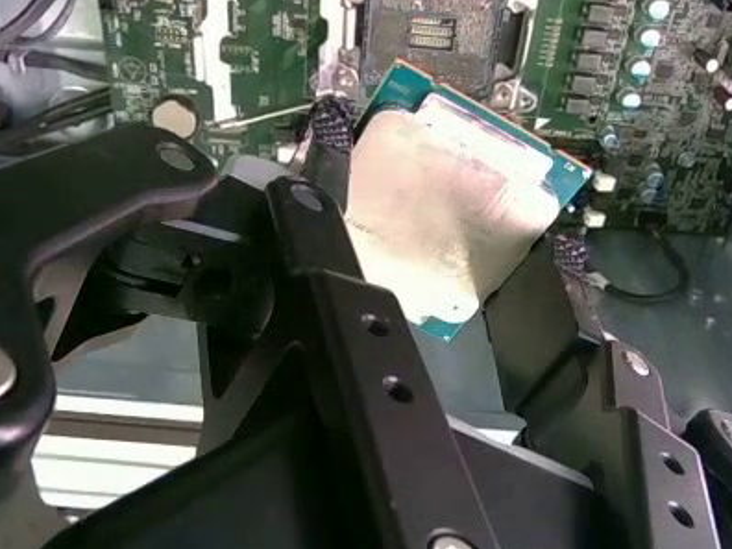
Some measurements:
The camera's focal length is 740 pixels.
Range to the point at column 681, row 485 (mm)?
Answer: 90 millimeters
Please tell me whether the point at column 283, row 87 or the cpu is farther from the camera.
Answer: the point at column 283, row 87
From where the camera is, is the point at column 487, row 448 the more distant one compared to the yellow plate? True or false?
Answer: not visible
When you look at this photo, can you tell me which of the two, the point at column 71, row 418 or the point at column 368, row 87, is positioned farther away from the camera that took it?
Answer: the point at column 368, row 87
